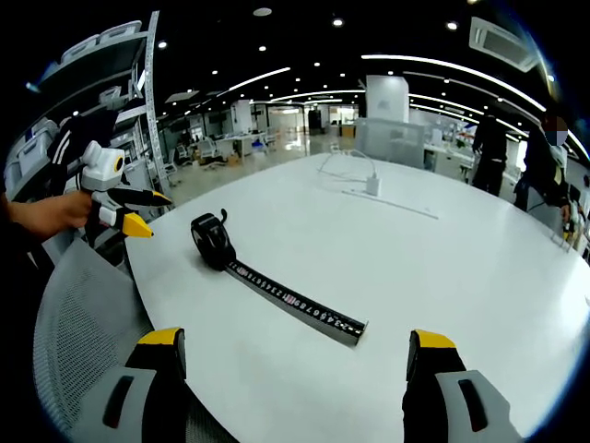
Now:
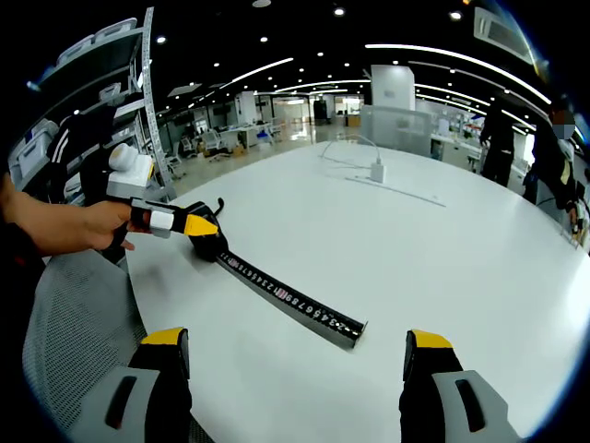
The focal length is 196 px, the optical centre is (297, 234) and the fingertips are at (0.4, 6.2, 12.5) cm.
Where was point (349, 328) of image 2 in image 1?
[352, 327]
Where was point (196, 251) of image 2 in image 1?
[205, 260]
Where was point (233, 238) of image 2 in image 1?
[239, 248]
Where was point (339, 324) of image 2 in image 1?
[343, 324]
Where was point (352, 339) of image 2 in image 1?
[356, 337]
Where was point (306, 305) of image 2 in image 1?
[313, 308]
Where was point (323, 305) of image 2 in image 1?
[328, 309]
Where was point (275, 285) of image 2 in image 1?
[283, 292]
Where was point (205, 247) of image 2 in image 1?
[214, 257]
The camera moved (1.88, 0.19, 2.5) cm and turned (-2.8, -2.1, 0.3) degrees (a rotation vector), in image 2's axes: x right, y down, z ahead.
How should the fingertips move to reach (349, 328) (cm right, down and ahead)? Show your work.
Same point in image 1: (352, 327)
Lens distortion: too large to triangulate
Depth ≈ 18.0 cm
Right of the camera ≈ 5.3 cm
Down from the camera ≈ 9.6 cm
From the fingertips = (right, down, depth) - fingertips = (5.3, 9.6, 18.0) - (0.4, 6.2, 12.5) = (4.9, 3.4, 5.5) cm
Between the fingers? no
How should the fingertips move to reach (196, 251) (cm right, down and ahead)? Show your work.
Same point in image 1: (205, 260)
Lens distortion: too large to triangulate
Depth ≈ 31.8 cm
Right of the camera ≈ -18.1 cm
Down from the camera ≈ 3.0 cm
From the fingertips = (right, down, depth) - fingertips = (-18.1, 3.0, 31.8) - (0.4, 6.2, 12.5) = (-18.5, -3.2, 19.3) cm
Between the fingers? no
